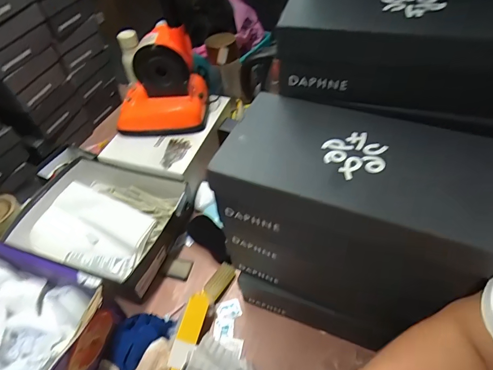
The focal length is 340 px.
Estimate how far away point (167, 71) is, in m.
0.733
